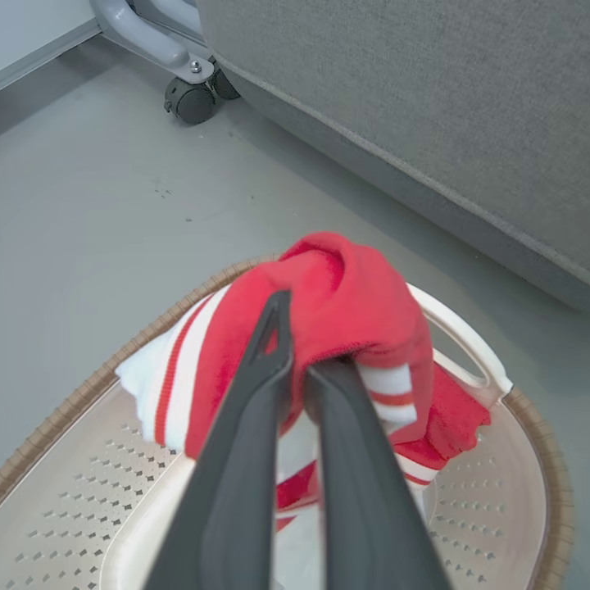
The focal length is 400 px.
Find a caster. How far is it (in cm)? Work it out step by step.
Location: (189, 97)
Opposite edges: (164, 96), (213, 108)
Span in the image = sqrt((213 - 164)**2 + (108 - 96)**2) = 50 px
Actual span ~ 6.2 cm
Depth = focal length * actual span / span in the image = 400 * 6.2 / 50 = 49.6 cm
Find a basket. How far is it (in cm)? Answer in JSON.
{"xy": [58, 527], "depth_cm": 23.6}
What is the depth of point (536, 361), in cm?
37.2
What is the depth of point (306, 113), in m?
0.38
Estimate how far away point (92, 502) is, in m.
0.26
